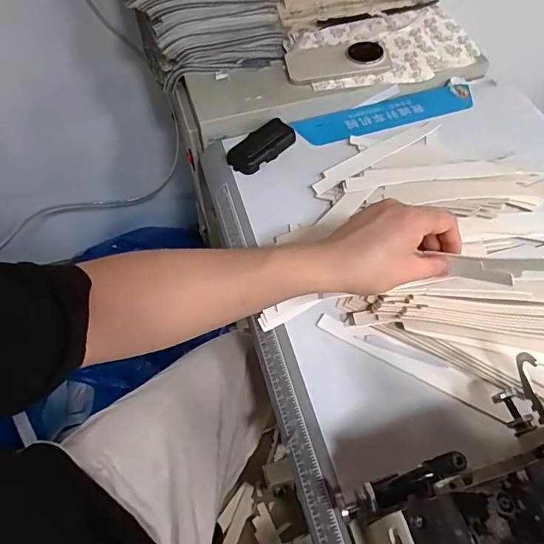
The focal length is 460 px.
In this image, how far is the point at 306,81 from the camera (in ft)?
2.338

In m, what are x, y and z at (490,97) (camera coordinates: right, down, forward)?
(0.341, -0.273, 0.721)

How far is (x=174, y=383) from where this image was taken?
608mm

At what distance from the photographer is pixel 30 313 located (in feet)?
1.065

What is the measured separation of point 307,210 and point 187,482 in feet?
1.209

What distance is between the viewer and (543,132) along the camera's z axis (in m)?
0.664

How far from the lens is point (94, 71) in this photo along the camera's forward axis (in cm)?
91.9

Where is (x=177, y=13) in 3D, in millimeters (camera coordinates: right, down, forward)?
(-134, -366, 653)

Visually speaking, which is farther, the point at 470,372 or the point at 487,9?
the point at 487,9

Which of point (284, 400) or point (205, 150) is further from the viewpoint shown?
point (205, 150)

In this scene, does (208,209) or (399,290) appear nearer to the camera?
(399,290)

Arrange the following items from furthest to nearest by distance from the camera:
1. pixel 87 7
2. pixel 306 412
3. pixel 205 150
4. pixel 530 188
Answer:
pixel 87 7
pixel 205 150
pixel 530 188
pixel 306 412

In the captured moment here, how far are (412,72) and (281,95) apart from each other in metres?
0.213

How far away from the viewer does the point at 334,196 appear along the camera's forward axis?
0.627 m

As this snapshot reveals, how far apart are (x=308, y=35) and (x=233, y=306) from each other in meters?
0.567

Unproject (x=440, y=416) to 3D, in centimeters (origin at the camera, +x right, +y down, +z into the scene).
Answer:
(17.3, 14.8, 47.2)

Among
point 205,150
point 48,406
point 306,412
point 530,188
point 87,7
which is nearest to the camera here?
point 306,412

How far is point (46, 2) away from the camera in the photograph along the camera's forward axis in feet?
2.659

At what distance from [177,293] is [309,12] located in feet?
2.030

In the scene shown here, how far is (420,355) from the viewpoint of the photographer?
50.6 cm

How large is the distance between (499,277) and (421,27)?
1.771ft

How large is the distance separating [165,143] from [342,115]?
1.722 ft

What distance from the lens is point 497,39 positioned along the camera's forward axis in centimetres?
124.5
